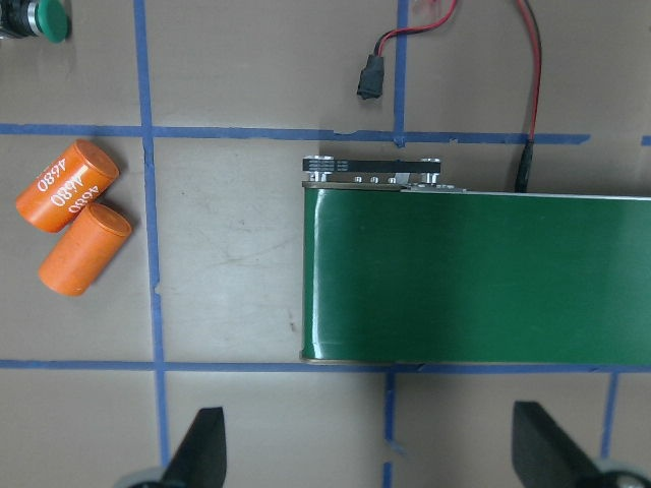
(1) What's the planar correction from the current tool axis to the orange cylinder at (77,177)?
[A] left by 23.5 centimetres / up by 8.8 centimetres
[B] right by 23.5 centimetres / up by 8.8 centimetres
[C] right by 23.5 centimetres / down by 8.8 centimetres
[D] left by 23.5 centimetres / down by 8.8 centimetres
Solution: [A] left by 23.5 centimetres / up by 8.8 centimetres
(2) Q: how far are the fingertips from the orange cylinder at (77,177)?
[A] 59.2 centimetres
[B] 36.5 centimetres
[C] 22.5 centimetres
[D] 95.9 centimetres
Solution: [B] 36.5 centimetres
